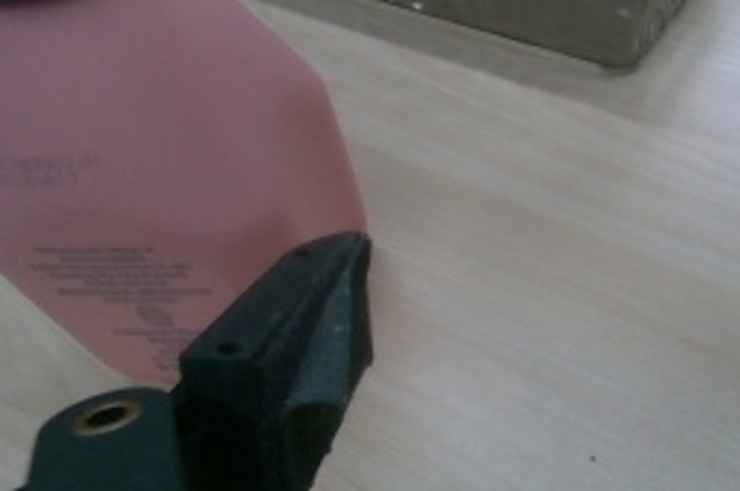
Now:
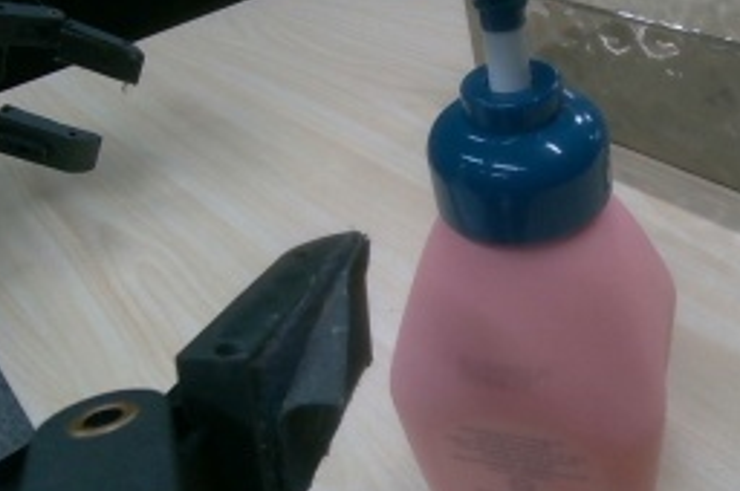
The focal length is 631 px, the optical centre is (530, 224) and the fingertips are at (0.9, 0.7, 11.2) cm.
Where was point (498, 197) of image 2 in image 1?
out of view
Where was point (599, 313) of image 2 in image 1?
[151, 85]
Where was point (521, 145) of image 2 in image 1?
out of view
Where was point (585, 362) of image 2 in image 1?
[144, 144]
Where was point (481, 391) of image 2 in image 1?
[29, 196]
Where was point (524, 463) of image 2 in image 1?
[136, 285]
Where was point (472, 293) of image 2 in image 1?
out of view
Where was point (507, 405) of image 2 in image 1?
[66, 210]
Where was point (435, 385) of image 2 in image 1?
out of view
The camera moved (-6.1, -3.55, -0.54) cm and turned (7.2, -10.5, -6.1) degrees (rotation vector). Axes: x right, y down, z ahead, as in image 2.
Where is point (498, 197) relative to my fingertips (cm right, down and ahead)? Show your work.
Match in image 1: out of view, so can't triangulate
Estimated depth ≈ 12.2 cm
Right of the camera = (x − centre x) × depth ÷ focal length = (498 − 530) × 12.2 ÷ 631 = -0.6 cm
Down from the camera = (y − centre y) × depth ÷ focal length = (197 − 224) × 12.2 ÷ 631 = -0.5 cm
From the fingertips = (right, down, depth) − fingertips = (-0.6, -0.5, 12.2) − (0.9, 0.7, 11.2) = (-1.5, -1.2, 1.0) cm
If I closed now, would that point be between the fingertips? maybe
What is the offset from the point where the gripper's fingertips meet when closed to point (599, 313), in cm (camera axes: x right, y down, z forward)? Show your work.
Match in image 1: (151, 85)
Lens distortion: small
With the camera's turn undone = (151, 85) rotated by (-7.2, 10.5, 6.1) degrees = (311, 145)
Shift in x = 311 − 599 = -288 px
Pixels from centre = 311 − 530 = -219 px
Depth = (focal length × move right − pixels from centre × move ahead) ÷ shift = (631 × (-6.1) − (-219) × (-0.54)) ÷ (-288) = (-3849.1 − 118.26) ÷ (-288) = -3967.36 ÷ (-288) = 13.8 cm
Right of the camera = (x − centre x) × depth ÷ focal length = (599 − 530) × 13.8 ÷ 631 = 1.5 cm
Down from the camera = (y − centre y) × depth ÷ focal length = (313 − 224) × 13.8 ÷ 631 = 1.9 cm
From the fingertips = (right, down, depth) − fingertips = (1.5, 1.9, 13.8) − (0.9, 0.7, 11.2) = (0.6, 1.2, 2.6) cm
If I closed now, would that point be between the fingertips? no
